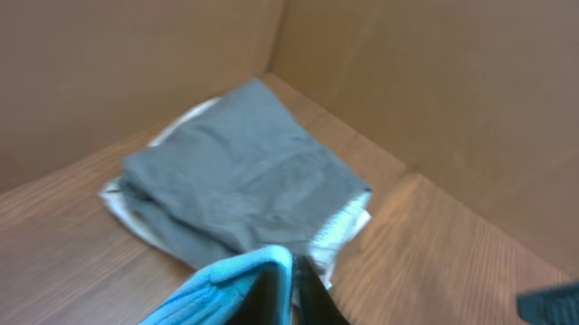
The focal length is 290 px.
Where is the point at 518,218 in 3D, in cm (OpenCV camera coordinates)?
(40.8, 9.9, 52.0)

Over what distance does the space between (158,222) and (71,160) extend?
19.6cm

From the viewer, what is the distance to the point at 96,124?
1.264ft

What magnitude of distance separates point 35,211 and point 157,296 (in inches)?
6.96

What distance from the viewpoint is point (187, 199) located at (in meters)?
0.292

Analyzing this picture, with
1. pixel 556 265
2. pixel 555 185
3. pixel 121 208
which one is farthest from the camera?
pixel 556 265

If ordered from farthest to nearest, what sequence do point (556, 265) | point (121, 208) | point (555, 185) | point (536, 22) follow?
1. point (556, 265)
2. point (555, 185)
3. point (536, 22)
4. point (121, 208)

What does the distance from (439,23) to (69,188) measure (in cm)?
56.5

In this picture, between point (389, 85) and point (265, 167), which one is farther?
point (389, 85)

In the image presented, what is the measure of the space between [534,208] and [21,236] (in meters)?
0.731

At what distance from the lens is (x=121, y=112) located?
0.408 metres

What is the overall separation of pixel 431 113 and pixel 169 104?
17.61 inches

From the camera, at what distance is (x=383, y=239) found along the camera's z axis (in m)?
0.470

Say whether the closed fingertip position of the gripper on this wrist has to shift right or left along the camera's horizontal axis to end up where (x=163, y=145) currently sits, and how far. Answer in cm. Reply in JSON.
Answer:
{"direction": "left", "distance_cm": 14.5}

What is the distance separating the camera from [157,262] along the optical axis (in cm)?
34.4

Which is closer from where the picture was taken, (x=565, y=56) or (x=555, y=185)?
(x=565, y=56)

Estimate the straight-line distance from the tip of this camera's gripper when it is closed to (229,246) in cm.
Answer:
19.6

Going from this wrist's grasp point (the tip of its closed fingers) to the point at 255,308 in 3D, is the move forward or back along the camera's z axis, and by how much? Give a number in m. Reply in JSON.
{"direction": "back", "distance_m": 0.035}

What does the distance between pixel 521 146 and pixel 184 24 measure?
54.0cm

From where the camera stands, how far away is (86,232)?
34.1 cm

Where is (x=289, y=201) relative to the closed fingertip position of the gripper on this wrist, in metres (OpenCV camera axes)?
(0.000, 0.013, 0.265)

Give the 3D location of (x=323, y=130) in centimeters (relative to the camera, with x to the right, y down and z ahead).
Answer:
(6.7, -6.7, 59.5)

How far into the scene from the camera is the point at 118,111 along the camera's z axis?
40.1 cm

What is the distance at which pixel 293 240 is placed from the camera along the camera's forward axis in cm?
27.3

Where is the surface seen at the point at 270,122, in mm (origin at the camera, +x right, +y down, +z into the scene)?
(-30, -61, 430)

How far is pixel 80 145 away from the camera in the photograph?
38.6 cm
